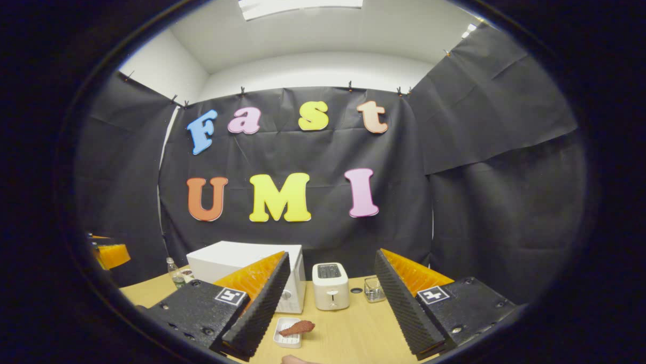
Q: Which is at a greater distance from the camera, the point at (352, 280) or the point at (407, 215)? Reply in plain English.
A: I'd go with the point at (407, 215).
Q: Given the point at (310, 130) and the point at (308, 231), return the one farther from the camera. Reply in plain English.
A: The point at (310, 130) lies farther out.
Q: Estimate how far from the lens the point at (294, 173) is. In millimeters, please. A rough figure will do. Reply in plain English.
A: Roughly 1021 mm.
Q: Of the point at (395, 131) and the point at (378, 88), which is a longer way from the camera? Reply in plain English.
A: The point at (378, 88) is the farther one.
